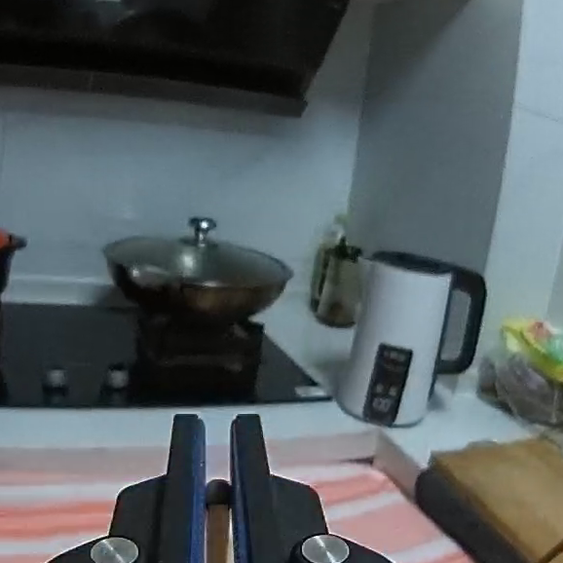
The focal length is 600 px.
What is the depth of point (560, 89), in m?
0.886
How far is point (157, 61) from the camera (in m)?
1.065
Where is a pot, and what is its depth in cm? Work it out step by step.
Location: (197, 279)
Opposite edges: (105, 252), (285, 283)
Size in pixels = √((285 − 105)² + (283 − 252)²) = 183 px
Physical size ≈ 29.8 cm
Distance = focal length × physical size ÷ size in pixels = 600 × 29.8 ÷ 183 = 97.7 cm
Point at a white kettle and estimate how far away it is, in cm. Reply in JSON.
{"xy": [397, 344], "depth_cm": 81.2}
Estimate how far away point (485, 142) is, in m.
0.935
